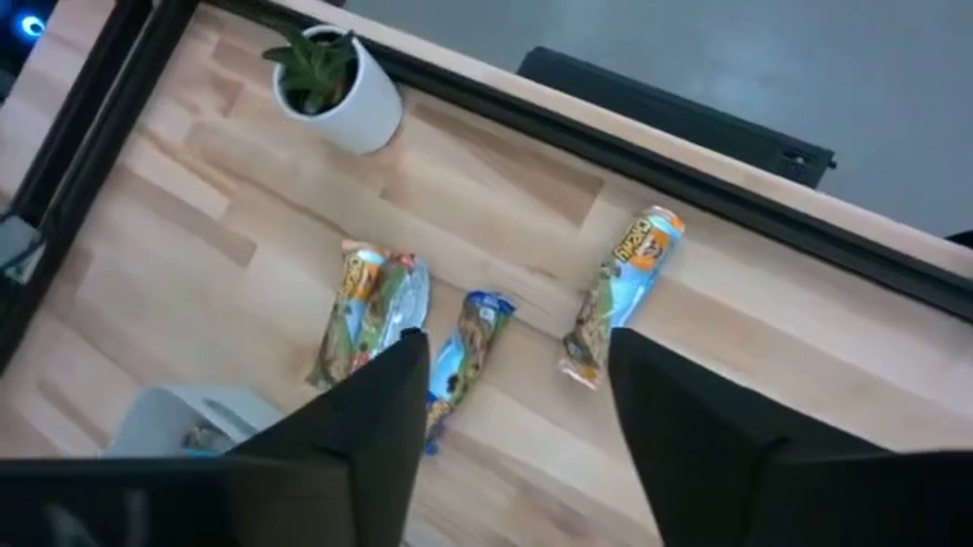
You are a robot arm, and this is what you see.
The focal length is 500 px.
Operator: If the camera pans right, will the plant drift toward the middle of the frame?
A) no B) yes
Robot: A)
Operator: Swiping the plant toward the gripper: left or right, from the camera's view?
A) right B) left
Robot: A)
